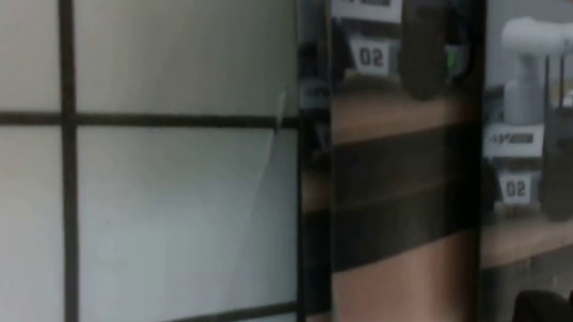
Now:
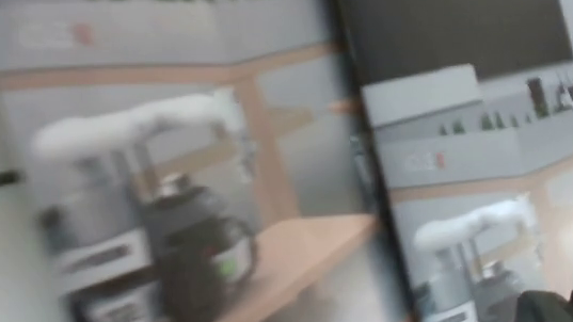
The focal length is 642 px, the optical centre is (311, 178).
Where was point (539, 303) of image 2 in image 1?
on the gripper
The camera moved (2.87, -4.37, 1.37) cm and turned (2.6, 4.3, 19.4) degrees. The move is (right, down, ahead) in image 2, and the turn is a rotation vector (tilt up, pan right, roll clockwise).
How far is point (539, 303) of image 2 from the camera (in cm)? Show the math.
Match in image 1: it moves with the camera, so can't triangulate
Estimated depth: about 10.4 cm
